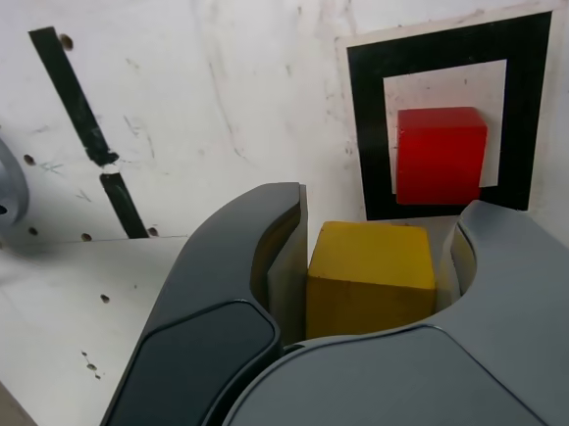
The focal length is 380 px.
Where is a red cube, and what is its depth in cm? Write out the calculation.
Position in the image: (441, 141)
Endpoints: (397, 156), (483, 156)
Span in pixels = 483 - 397 = 86 px
Physical span ~ 3.9 cm
Depth = focal length * physical span / span in pixels = 380 * 3.9 / 86 = 17.2 cm
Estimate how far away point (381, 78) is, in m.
0.207
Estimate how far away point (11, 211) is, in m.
0.297
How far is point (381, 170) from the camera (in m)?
0.236
